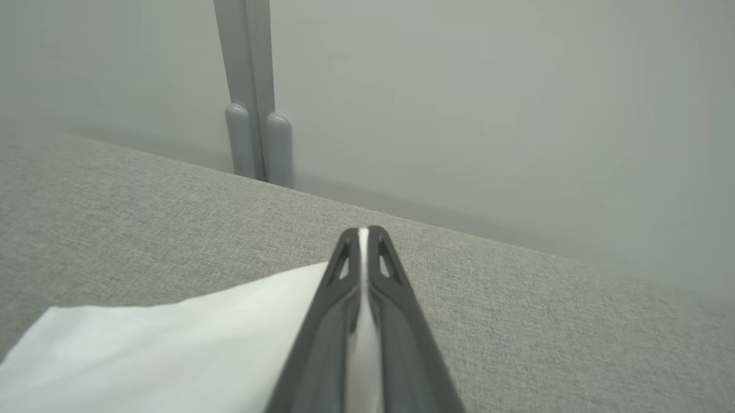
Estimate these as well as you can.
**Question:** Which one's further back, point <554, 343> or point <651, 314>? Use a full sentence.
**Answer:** Depth comparison of point <554, 343> and point <651, 314>: the farther is point <651, 314>.

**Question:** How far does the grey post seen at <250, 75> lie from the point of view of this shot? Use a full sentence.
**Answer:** The picture puts the grey post seen at <250, 75> at a depth of 44.1 cm.

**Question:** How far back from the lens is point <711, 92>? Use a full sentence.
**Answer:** The camera sees point <711, 92> at a depth of 36.3 cm.

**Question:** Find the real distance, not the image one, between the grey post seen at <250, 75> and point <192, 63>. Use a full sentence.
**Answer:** Between the grey post seen at <250, 75> and point <192, 63>, the distance is 8.6 cm.

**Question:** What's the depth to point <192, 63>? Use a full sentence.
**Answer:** The range from the camera to point <192, 63> is 44.0 cm.

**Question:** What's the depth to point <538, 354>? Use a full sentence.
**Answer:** Point <538, 354> appears at a camera distance of 19.0 cm.

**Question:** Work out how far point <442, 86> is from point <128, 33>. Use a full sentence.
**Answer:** The segment joining point <442, 86> and point <128, 33> has a length of 43.0 cm.

